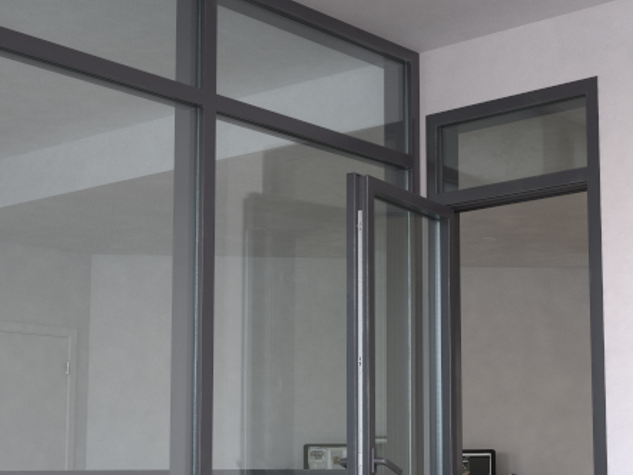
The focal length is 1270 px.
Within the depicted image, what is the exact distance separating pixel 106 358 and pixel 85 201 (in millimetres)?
539

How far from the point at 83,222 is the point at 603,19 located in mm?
2287

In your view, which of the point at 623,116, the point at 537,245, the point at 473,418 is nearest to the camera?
the point at 623,116

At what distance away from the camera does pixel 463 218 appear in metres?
8.01

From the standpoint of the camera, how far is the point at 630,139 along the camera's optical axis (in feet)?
16.6

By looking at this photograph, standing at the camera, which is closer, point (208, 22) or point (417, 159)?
point (208, 22)

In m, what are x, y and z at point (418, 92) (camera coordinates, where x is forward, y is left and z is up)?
(5.85, -0.47, 0.66)

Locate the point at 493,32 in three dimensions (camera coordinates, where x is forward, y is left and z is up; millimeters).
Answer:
(5598, -777, 900)

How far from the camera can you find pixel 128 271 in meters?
4.53

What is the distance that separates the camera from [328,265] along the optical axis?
17.4ft

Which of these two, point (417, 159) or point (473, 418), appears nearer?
point (417, 159)

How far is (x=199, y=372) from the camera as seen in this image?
4.68 meters

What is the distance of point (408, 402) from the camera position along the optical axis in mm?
5208

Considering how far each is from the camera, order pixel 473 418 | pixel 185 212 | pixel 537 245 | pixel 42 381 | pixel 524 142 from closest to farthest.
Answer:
1. pixel 42 381
2. pixel 185 212
3. pixel 524 142
4. pixel 537 245
5. pixel 473 418

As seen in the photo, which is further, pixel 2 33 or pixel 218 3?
pixel 218 3

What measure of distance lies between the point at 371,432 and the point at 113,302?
1105mm

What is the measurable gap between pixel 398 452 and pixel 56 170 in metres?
1.77

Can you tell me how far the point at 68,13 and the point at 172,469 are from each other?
162 centimetres

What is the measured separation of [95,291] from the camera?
14.5ft

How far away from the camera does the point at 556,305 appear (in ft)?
32.0

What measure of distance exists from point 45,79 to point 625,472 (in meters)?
2.58

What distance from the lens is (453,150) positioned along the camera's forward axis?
5.70m

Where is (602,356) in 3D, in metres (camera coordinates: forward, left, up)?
(4.99, -1.14, -0.48)
